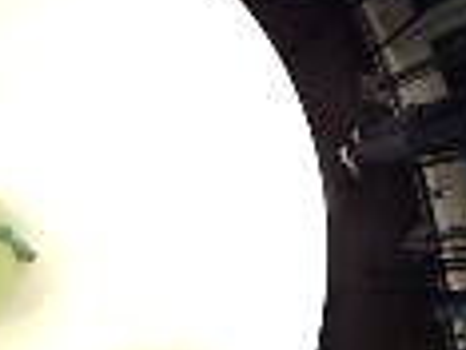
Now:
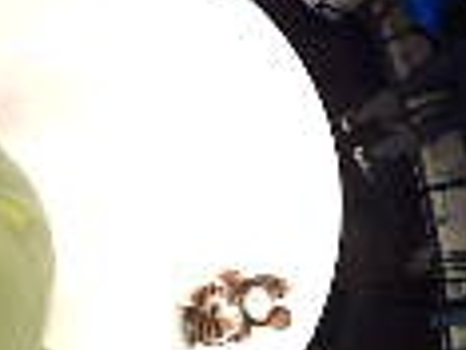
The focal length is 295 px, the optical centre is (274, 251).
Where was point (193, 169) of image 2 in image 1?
[80, 206]
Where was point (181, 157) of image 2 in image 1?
[58, 190]
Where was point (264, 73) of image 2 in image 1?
[195, 36]
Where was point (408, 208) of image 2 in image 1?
[400, 188]
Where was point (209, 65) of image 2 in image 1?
[104, 36]
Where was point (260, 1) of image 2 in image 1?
out of view
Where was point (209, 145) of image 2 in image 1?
[104, 161]
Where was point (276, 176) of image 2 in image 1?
[222, 193]
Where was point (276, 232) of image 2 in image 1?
[229, 281]
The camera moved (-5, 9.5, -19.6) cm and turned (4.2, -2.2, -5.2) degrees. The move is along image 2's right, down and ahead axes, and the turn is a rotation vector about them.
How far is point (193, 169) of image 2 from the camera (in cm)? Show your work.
Match in image 1: (80, 206)
Lens distortion: too large to triangulate
Estimated depth ≈ 47.7 cm
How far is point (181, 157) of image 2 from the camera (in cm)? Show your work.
Match in image 1: (58, 190)
Lens distortion: too large to triangulate
Estimated depth ≈ 46.6 cm
